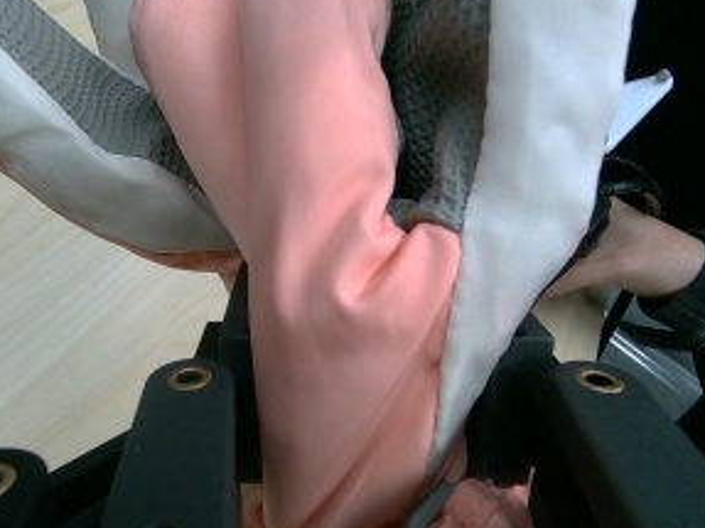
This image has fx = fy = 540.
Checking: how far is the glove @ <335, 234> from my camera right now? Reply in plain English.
Looks like 7.1 centimetres.
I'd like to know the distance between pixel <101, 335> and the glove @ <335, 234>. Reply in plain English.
About 24.1 centimetres.
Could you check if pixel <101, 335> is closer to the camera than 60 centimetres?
yes
